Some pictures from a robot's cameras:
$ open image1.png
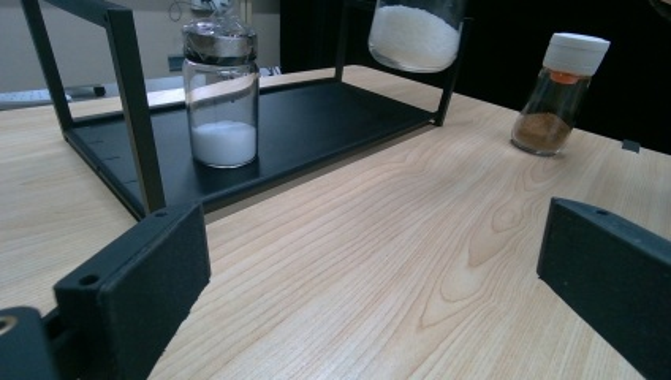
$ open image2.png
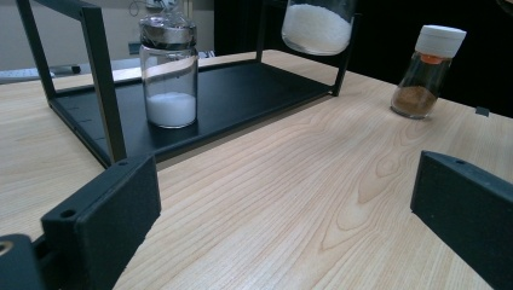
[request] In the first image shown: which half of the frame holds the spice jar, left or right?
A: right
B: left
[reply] A
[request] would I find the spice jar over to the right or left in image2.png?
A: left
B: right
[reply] B
